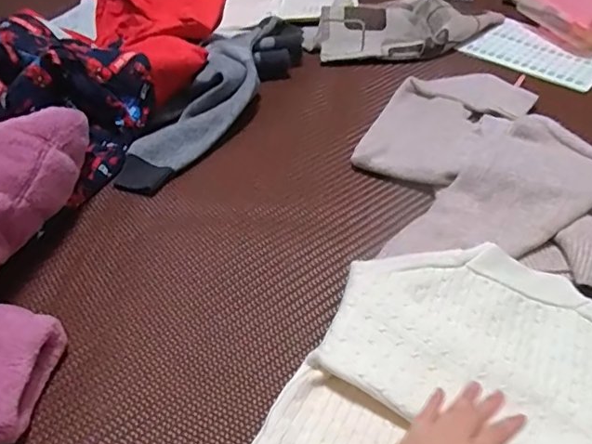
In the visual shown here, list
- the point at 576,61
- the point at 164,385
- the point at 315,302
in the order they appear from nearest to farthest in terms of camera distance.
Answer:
the point at 164,385 < the point at 315,302 < the point at 576,61

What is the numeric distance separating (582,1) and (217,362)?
98.0cm

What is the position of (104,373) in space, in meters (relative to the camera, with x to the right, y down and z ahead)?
(-0.205, 0.163, 0.561)

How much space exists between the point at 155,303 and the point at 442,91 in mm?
615

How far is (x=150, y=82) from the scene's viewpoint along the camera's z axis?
34.60 inches

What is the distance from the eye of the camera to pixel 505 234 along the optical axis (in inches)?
26.41

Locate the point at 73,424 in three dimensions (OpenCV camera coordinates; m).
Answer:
(-0.220, 0.201, 0.517)

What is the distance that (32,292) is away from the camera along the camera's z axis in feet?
2.158

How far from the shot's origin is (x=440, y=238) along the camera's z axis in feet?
2.209

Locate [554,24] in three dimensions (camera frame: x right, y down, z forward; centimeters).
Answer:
(53.3, -40.6, 112.5)

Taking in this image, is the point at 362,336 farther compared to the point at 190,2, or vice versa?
the point at 190,2

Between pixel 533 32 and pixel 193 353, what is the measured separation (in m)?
1.000

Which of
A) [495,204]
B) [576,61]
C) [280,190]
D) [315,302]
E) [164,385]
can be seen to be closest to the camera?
[164,385]

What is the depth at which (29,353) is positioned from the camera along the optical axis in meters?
0.522

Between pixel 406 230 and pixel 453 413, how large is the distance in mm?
288

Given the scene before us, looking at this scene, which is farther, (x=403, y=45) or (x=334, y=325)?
(x=403, y=45)

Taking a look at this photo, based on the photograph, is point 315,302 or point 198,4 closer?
point 315,302

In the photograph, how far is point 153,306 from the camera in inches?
24.88

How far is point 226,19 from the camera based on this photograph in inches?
46.82

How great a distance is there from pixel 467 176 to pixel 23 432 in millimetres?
603

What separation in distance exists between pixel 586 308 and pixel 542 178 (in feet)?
0.636

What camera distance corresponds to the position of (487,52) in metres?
1.096

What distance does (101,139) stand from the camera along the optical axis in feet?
2.734
